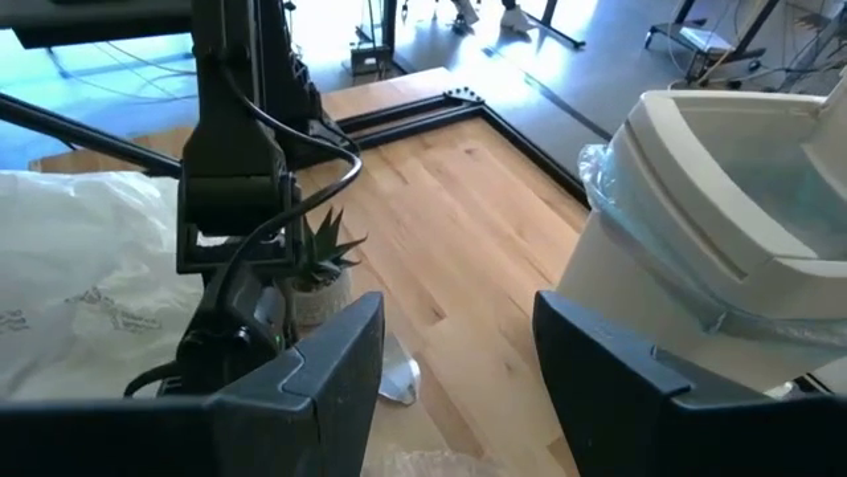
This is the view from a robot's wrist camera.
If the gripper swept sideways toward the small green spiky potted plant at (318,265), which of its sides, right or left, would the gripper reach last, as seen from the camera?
left
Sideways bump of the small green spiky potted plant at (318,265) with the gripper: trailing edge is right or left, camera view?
right
